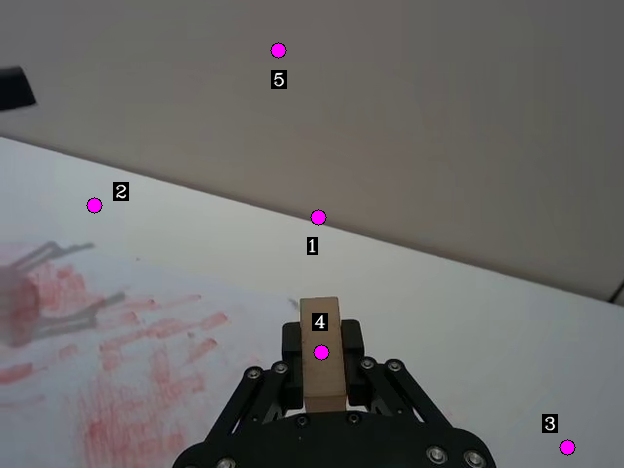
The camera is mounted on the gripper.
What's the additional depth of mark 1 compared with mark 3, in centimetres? 18.2cm
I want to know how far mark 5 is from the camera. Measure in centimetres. 35.1cm
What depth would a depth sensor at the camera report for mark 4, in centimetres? 16.1cm
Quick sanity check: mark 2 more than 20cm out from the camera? Yes
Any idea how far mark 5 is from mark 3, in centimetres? 39.0cm
